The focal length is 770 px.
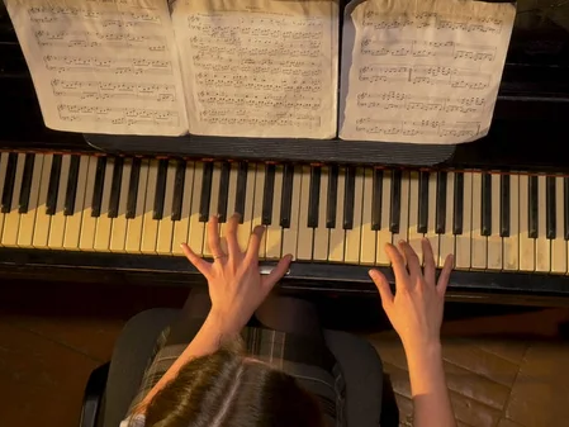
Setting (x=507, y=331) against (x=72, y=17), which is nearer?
(x=72, y=17)

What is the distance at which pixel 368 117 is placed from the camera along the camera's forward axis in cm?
137

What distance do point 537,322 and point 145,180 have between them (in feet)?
4.04

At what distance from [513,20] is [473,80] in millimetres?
117

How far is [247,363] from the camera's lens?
1.28 meters

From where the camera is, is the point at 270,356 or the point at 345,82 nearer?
the point at 345,82

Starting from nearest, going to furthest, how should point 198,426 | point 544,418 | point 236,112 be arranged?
point 198,426, point 236,112, point 544,418

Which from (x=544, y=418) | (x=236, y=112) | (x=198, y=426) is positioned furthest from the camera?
(x=544, y=418)

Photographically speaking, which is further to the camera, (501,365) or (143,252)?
(501,365)

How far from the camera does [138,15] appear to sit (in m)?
1.26

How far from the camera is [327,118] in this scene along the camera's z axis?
1380 mm

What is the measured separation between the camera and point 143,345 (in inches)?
65.5

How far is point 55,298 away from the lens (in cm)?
228

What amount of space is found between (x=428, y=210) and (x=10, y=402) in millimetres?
1361

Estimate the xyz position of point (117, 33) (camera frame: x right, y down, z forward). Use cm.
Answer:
(-28, -30, 129)

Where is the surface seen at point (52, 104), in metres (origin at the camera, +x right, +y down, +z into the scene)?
(-0.42, -0.20, 1.41)

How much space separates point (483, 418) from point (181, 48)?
139cm

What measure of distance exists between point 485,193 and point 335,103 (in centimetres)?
42

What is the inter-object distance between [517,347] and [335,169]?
940 millimetres

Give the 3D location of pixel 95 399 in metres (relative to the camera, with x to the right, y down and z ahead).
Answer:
(-0.39, 0.38, 1.58)

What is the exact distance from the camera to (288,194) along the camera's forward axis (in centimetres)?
159

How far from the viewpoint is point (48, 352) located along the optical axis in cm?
224

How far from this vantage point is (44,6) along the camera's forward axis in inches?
49.7
